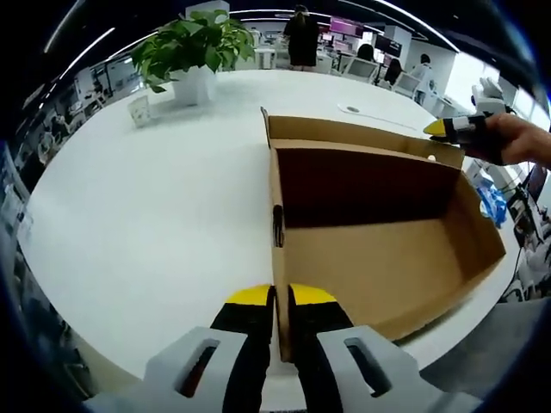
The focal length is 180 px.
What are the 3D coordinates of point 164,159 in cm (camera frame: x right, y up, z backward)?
(-21.8, 8.4, -27.8)

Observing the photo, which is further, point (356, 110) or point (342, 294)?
point (356, 110)

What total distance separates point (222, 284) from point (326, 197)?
0.140 m

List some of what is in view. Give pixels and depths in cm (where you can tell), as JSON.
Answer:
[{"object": "blue packet", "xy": [498, 204]}, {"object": "small white cup", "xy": [137, 112]}, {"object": "round white table", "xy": [145, 215], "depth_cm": 20.3}, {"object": "potted plant", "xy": [192, 52]}]

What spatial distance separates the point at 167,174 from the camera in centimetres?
25.4

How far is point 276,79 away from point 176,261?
30.24 inches

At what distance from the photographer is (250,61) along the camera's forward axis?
2.235 m

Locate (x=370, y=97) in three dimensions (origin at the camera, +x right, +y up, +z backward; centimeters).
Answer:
(37.5, 45.4, -60.7)

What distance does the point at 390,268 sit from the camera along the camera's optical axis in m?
0.163

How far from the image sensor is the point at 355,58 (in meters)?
1.593

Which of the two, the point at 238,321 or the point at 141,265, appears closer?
the point at 238,321

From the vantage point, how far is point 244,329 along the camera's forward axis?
64 millimetres

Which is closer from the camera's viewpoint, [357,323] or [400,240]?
[357,323]

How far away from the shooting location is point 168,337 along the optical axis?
0.118 metres

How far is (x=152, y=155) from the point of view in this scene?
0.288m

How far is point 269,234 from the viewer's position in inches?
7.88

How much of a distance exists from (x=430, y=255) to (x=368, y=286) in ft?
0.375

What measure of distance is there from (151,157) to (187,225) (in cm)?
20.7
